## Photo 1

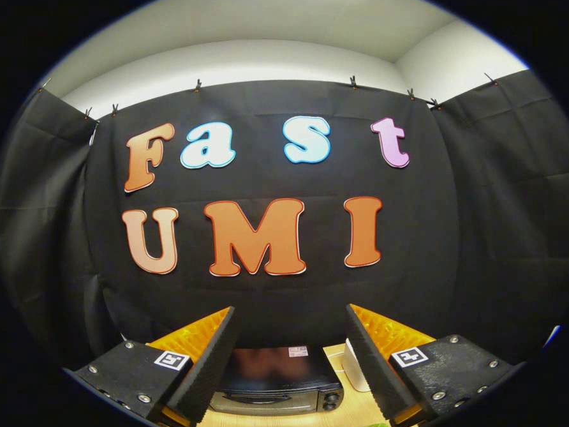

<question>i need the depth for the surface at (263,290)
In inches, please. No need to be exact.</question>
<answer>about 27 in</answer>
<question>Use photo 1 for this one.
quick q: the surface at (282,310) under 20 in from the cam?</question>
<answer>no</answer>
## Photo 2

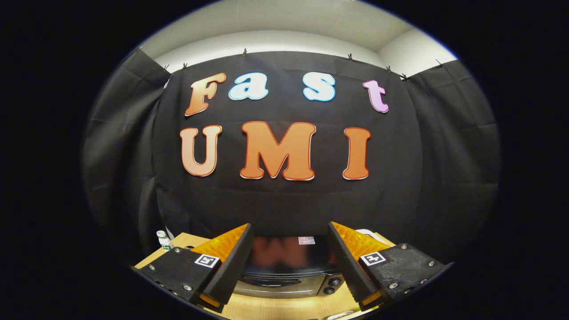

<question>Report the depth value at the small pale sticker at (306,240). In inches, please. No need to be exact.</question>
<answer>about 14 in</answer>
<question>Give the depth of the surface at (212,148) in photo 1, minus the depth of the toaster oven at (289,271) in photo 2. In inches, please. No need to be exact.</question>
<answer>19 in</answer>
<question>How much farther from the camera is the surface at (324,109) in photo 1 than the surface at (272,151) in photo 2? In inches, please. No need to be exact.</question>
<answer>6 in</answer>
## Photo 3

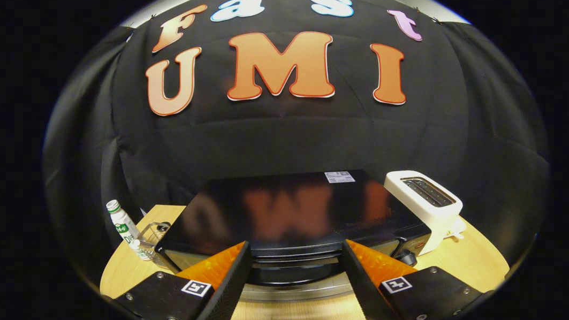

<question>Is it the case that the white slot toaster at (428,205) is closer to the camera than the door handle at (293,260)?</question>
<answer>no</answer>
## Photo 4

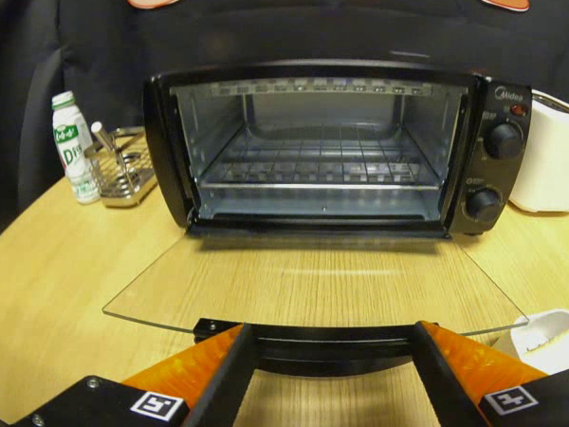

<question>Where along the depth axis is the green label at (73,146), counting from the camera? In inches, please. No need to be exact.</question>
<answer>about 14 in</answer>
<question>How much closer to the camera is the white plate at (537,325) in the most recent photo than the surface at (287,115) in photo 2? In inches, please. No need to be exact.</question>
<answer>19 in</answer>
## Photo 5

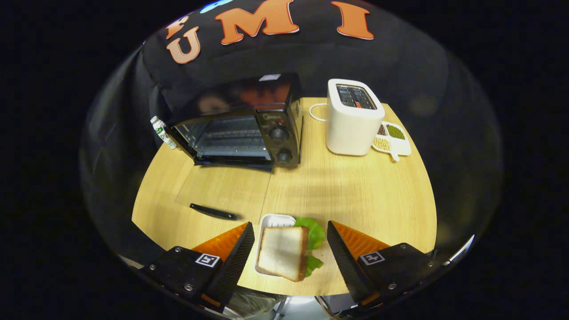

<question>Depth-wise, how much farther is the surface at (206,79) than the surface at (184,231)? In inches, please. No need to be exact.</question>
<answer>about 10 in</answer>
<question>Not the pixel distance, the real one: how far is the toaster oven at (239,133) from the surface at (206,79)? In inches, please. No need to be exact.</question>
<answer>about 20 in</answer>
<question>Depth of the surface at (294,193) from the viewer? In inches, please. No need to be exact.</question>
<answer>about 13 in</answer>
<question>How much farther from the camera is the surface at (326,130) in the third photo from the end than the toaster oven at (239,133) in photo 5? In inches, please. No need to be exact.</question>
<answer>6 in</answer>
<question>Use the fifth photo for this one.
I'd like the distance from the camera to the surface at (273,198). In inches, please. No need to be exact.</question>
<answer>about 13 in</answer>
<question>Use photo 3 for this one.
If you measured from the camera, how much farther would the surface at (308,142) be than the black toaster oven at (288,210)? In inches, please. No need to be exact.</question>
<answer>about 14 in</answer>
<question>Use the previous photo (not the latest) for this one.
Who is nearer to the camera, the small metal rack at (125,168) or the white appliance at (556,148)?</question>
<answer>the white appliance</answer>
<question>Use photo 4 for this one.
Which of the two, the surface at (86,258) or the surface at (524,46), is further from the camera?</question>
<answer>the surface at (524,46)</answer>
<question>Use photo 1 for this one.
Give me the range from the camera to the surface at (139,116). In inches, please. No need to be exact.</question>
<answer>about 28 in</answer>
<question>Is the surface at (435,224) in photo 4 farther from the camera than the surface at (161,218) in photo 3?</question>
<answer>no</answer>
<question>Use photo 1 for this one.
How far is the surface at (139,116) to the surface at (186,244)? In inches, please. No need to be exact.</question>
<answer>about 30 in</answer>
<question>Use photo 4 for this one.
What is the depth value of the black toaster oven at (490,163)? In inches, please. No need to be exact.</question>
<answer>about 9 in</answer>
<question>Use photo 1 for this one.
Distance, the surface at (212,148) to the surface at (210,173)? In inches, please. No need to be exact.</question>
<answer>about 5 in</answer>
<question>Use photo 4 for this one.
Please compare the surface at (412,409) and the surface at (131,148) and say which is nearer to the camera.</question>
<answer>the surface at (412,409)</answer>
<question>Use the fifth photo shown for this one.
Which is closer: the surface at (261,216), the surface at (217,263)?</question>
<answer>the surface at (217,263)</answer>
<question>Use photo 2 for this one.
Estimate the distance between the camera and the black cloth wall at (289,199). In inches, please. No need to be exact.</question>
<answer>about 25 in</answer>
